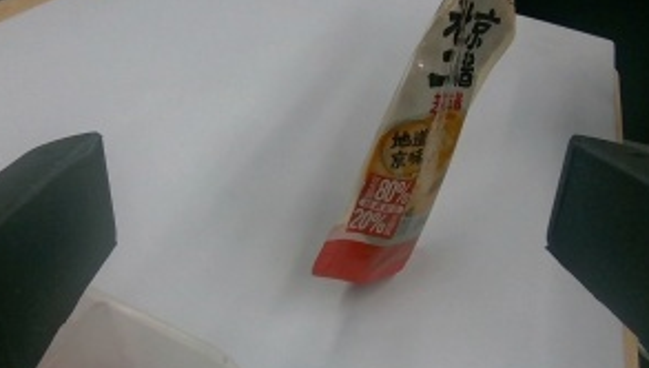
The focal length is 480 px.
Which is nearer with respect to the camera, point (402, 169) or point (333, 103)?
point (402, 169)

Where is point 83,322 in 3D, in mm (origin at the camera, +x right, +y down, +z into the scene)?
(-80, 46, 156)

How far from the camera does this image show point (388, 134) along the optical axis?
0.194 m

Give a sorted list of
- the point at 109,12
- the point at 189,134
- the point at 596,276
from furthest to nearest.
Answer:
the point at 109,12 > the point at 189,134 > the point at 596,276

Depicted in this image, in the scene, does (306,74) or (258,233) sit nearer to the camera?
(258,233)

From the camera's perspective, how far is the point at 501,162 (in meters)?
0.342

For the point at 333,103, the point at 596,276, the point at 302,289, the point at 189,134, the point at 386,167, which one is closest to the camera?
the point at 596,276

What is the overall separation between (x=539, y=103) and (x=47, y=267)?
41.0 cm

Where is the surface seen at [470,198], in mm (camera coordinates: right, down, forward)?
(92, 9, 312)

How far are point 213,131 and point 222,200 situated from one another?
65 millimetres

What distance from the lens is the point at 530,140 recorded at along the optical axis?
364 mm

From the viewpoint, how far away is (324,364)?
221 millimetres

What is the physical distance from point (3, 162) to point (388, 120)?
0.241m

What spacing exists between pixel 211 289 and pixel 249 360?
0.042 meters

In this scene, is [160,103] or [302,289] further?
[160,103]

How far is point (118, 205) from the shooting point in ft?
0.894

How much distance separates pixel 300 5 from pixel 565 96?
0.875 feet

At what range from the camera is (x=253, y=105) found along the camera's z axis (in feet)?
1.173

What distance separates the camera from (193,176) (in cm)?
29.6

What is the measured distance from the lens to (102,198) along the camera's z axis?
82mm

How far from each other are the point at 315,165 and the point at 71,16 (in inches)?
11.30

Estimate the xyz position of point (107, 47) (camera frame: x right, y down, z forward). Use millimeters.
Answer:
(-184, -116, 394)

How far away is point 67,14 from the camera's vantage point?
1.402ft
